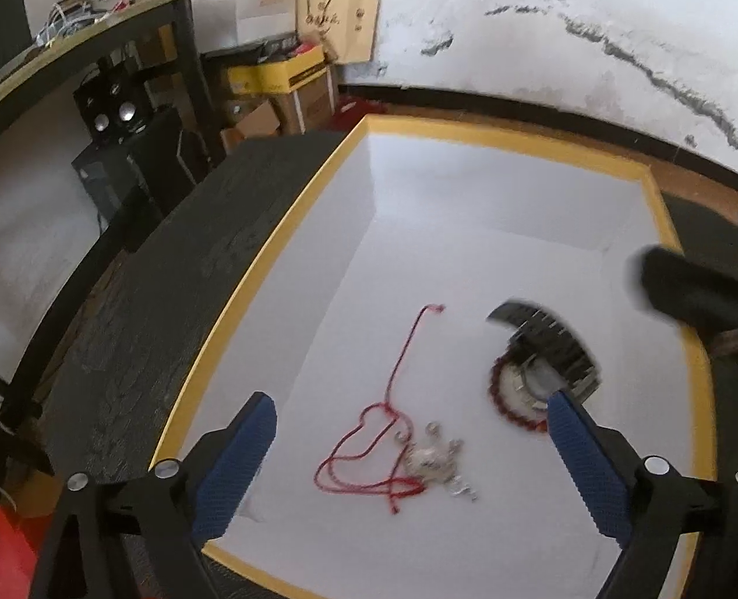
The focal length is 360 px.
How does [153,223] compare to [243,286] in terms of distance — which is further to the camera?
[153,223]

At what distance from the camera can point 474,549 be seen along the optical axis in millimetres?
174

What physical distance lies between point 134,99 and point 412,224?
34.61 inches

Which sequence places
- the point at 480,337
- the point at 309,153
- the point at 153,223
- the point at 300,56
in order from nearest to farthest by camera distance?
the point at 480,337
the point at 309,153
the point at 153,223
the point at 300,56

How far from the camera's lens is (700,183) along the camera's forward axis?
1.04 metres

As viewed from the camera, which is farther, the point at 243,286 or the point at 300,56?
the point at 300,56

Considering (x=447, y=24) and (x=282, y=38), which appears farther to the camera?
(x=447, y=24)

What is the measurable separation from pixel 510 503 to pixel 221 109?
4.505 ft

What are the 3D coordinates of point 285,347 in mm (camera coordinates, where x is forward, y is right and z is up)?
(232, -56, -32)

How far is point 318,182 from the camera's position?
229 mm

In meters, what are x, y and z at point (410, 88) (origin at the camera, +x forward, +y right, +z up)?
(1.399, 0.167, 0.949)

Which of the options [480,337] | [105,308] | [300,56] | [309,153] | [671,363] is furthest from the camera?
[300,56]

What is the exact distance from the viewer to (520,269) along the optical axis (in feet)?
0.96

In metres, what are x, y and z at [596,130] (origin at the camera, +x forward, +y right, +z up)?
(1.203, 0.977, 0.750)

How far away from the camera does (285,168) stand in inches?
17.09

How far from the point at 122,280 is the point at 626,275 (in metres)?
0.51

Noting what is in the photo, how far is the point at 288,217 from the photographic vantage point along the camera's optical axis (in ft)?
0.67

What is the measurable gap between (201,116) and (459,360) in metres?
0.86

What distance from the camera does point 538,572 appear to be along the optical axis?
155 millimetres

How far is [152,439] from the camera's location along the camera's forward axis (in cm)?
23.5

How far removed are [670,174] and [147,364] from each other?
5.919ft

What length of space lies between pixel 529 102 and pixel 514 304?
145.9cm

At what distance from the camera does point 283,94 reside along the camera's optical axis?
3.436 feet
